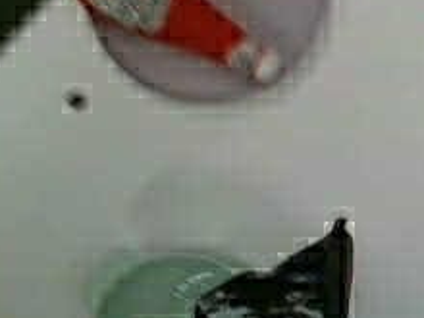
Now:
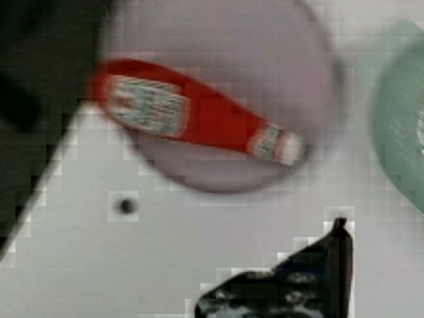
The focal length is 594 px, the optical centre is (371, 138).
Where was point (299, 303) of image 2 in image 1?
on the gripper
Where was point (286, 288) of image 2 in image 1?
on the gripper
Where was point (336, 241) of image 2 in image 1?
on the gripper
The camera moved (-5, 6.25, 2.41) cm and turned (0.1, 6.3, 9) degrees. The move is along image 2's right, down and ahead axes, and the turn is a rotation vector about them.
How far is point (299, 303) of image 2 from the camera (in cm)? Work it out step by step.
Same point in image 1: it moves with the camera, so can't triangulate
Depth ≈ 11.3 cm
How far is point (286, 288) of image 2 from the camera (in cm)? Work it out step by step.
Same point in image 1: it moves with the camera, so can't triangulate
Depth ≈ 12.0 cm
